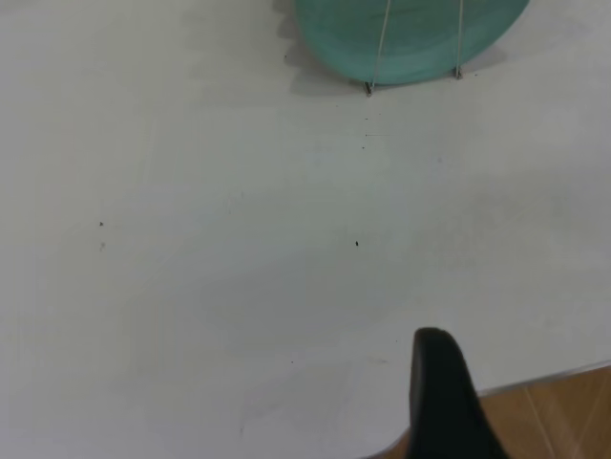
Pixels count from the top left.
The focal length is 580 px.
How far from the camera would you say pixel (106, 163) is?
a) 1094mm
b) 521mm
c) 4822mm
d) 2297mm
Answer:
b)
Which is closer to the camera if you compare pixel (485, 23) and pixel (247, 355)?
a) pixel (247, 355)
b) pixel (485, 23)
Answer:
a)
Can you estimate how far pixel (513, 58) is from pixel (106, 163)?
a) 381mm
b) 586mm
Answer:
a)
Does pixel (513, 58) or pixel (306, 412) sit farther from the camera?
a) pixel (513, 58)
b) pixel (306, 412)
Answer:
a)
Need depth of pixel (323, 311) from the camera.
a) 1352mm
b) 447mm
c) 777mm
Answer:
b)
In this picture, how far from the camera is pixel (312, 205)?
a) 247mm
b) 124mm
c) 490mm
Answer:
c)
